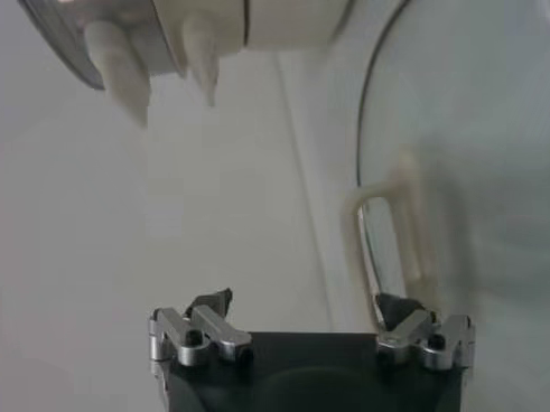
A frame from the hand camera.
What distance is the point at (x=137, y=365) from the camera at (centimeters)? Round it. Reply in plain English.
The point at (x=137, y=365) has a depth from the camera of 58 cm.

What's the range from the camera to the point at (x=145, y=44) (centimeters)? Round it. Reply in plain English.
In this image, the depth of the point at (x=145, y=44) is roughly 26 cm.

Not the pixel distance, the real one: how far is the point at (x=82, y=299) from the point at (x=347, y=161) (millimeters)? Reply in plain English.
From the point at (x=82, y=299) to the point at (x=347, y=161) it is 461 mm.

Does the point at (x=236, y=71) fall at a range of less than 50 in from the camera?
Yes

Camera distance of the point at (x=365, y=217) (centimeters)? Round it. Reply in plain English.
The point at (x=365, y=217) lies at roughly 36 cm from the camera.

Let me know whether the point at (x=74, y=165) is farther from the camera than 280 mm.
Yes

